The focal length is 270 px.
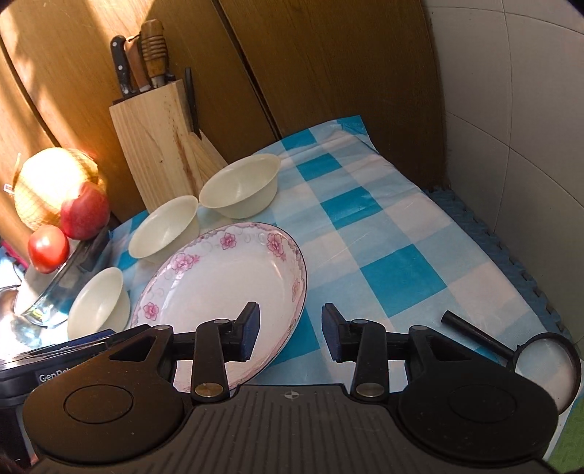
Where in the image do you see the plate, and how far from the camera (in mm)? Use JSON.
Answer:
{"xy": [226, 288], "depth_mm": 262}

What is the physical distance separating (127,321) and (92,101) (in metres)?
0.374

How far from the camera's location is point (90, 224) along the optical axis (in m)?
0.307

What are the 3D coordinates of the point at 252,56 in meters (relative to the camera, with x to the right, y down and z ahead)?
(-0.063, -0.308, 0.362)

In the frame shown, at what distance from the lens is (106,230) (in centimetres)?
33.2

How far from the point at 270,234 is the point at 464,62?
1.588 feet

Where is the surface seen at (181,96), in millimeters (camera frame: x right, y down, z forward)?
(-157, -215, 328)

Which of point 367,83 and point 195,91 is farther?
point 367,83

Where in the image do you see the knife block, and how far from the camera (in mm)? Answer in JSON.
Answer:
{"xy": [161, 146], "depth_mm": 359}

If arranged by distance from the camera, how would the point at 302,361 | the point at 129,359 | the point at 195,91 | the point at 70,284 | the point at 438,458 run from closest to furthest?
the point at 438,458 → the point at 129,359 → the point at 302,361 → the point at 70,284 → the point at 195,91

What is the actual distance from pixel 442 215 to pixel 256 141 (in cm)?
35.4

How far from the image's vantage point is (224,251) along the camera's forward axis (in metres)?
0.288

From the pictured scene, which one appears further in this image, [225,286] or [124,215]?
[124,215]

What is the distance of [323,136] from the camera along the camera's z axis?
0.445m

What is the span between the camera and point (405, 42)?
37.8 cm

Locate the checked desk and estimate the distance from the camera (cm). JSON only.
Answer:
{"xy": [383, 233], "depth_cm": 25.3}

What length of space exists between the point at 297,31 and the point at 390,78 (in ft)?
0.655

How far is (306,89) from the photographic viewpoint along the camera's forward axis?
1.379ft

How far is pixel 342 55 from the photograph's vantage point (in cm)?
38.7

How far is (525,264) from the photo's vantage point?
0.415 meters
